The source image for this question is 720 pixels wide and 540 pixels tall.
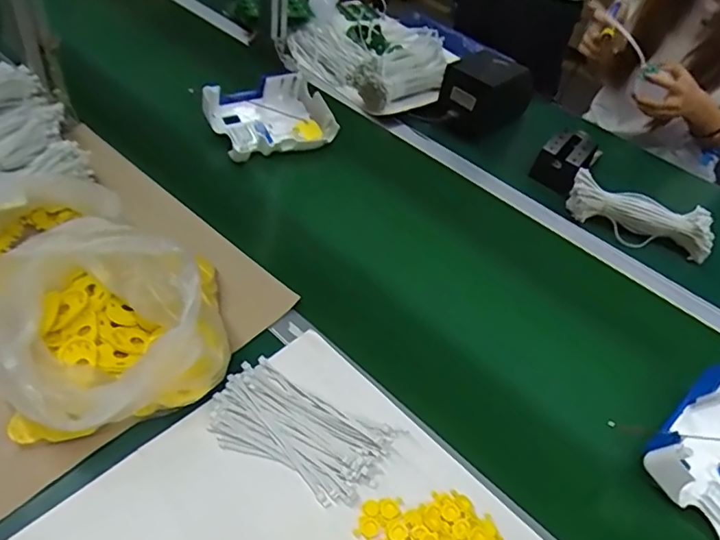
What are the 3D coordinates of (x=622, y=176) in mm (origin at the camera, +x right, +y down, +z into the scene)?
(604, -215, 1243)

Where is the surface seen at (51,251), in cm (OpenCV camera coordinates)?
(-27.9, -1.7, 49.1)

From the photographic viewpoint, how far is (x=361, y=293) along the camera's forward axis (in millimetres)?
1400

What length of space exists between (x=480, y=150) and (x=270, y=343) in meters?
0.578

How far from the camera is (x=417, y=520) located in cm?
49.0

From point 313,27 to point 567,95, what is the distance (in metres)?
0.694

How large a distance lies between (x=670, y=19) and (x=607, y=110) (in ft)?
0.802

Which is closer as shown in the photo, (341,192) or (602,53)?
(341,192)

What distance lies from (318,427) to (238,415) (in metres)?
0.079

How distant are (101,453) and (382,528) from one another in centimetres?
26.6

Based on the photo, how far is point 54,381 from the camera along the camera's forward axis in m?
0.485

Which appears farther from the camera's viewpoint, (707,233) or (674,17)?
(674,17)

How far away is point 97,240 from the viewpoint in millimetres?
495

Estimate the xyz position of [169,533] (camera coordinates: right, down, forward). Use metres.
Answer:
(-0.162, 0.224, 0.460)

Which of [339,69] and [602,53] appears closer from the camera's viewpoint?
[339,69]

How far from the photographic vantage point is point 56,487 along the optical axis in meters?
0.471

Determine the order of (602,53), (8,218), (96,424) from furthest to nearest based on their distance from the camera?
(602,53)
(8,218)
(96,424)

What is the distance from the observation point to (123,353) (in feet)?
1.792

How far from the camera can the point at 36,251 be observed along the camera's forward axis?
485 millimetres

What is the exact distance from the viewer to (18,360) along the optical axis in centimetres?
47.5

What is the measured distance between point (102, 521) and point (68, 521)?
2.6cm

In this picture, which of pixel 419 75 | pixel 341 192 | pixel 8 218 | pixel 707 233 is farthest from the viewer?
pixel 341 192

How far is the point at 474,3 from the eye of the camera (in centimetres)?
171.4
